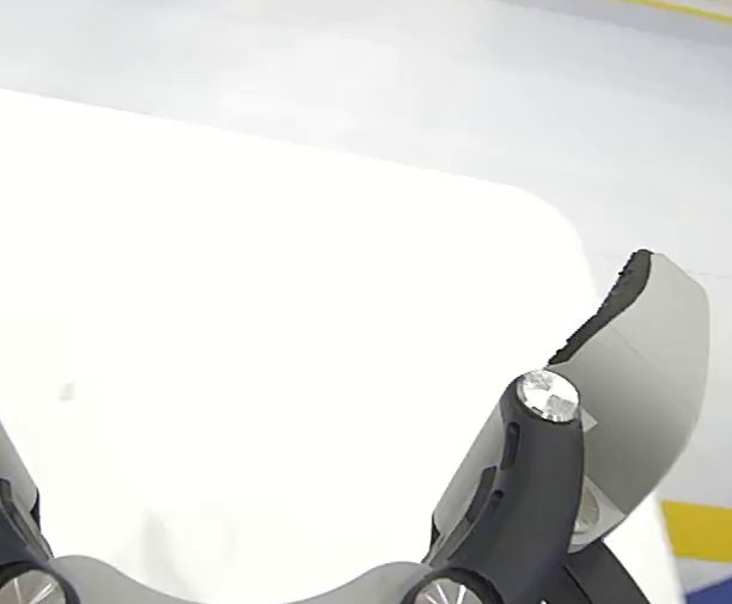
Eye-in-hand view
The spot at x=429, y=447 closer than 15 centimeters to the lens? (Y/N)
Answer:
N
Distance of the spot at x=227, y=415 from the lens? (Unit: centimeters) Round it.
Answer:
28
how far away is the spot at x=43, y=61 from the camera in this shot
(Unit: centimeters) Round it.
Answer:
155
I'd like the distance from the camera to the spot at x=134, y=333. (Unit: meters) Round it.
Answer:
0.30
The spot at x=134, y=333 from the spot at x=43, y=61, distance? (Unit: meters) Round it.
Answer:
1.70
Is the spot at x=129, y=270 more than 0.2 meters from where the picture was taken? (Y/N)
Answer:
Y
